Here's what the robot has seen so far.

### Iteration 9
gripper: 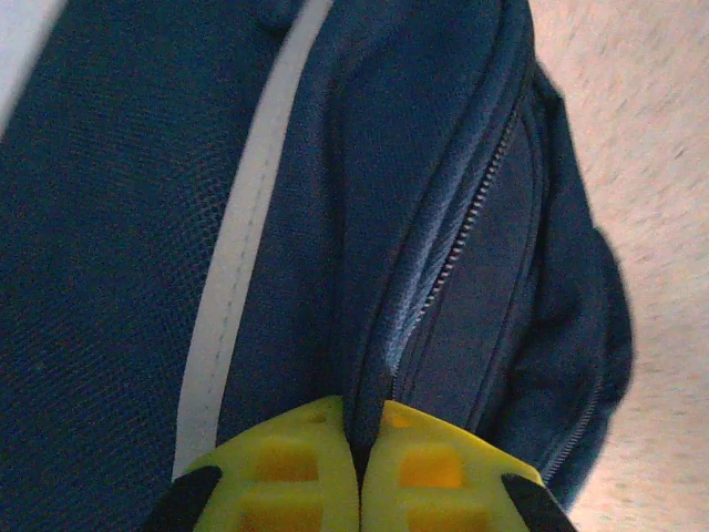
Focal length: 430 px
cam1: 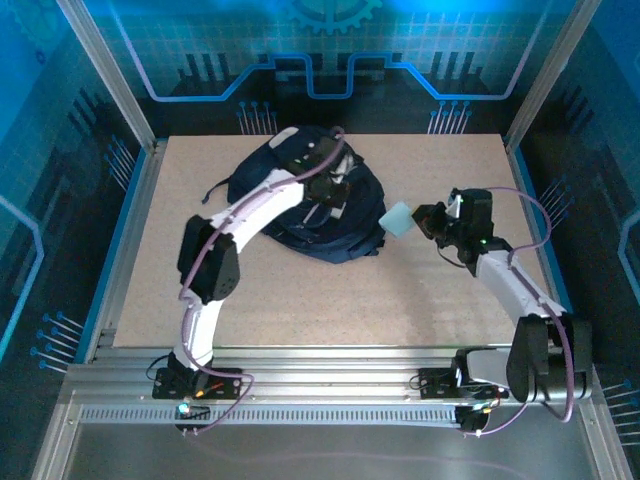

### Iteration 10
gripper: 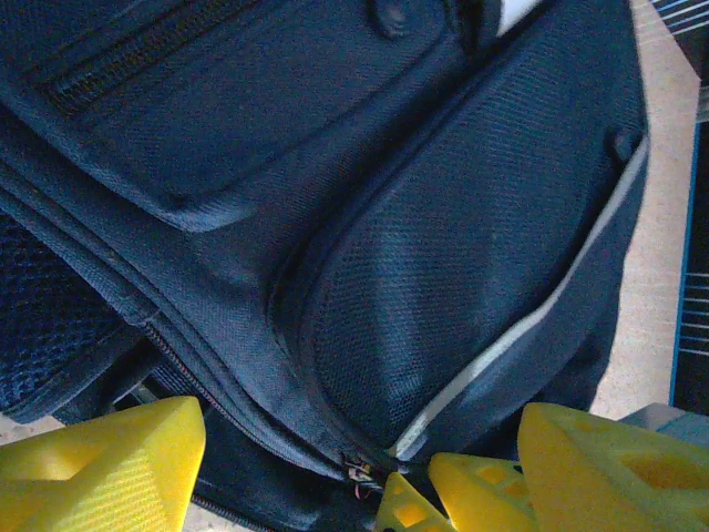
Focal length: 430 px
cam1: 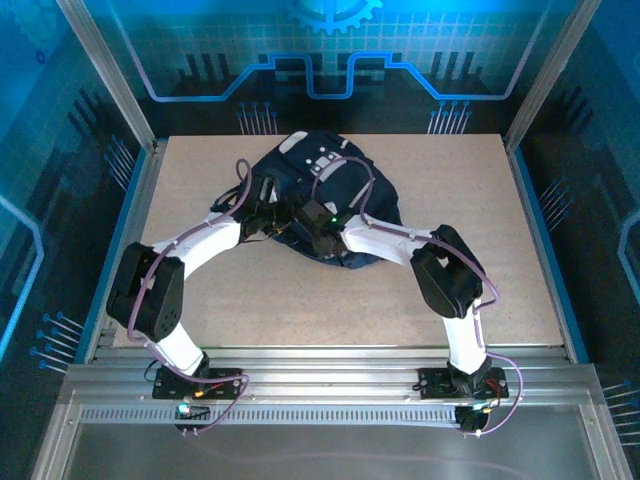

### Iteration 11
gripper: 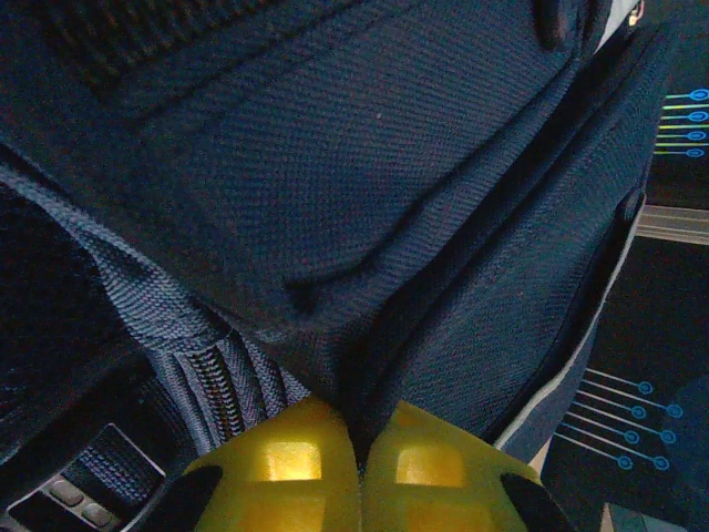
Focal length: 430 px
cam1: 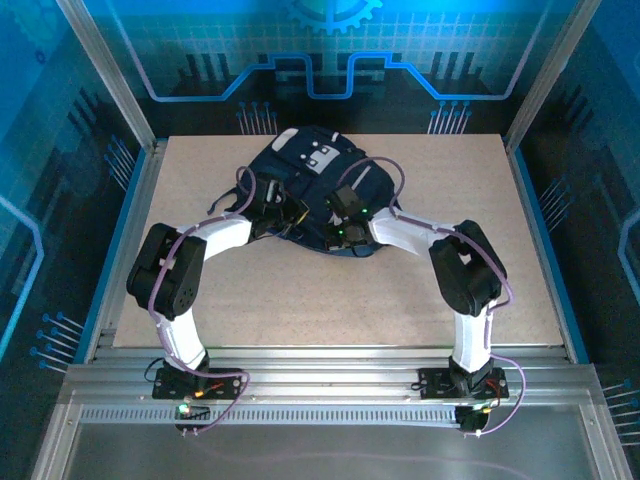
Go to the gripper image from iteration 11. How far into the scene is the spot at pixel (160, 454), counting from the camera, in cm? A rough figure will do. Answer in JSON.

{"value_cm": 13}

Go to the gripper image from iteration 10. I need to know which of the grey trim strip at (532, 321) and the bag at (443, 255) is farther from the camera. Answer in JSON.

{"value": "grey trim strip"}

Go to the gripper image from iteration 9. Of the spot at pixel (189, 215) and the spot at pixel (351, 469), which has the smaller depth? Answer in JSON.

{"value": "spot at pixel (351, 469)"}

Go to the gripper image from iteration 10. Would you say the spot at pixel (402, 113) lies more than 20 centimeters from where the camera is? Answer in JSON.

{"value": false}

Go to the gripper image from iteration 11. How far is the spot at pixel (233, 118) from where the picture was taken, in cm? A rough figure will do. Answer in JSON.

{"value_cm": 7}

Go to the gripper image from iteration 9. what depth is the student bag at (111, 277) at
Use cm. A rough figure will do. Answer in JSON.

{"value_cm": 12}

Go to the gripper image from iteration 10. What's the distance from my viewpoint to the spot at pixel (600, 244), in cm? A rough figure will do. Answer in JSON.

{"value_cm": 22}

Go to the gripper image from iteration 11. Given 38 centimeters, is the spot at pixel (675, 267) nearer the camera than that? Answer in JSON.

{"value": false}

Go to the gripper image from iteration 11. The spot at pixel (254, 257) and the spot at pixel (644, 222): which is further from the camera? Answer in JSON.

{"value": "spot at pixel (644, 222)"}

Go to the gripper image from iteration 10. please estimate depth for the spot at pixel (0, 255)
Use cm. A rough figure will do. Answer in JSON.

{"value_cm": 11}

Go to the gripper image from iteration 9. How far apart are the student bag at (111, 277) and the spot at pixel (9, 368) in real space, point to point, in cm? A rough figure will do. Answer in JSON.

{"value_cm": 4}

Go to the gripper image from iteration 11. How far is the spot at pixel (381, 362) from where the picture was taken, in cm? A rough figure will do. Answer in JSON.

{"value_cm": 9}

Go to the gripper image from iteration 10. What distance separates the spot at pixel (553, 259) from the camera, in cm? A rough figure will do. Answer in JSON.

{"value_cm": 19}

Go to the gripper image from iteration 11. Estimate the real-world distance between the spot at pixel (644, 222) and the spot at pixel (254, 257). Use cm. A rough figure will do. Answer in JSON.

{"value_cm": 77}

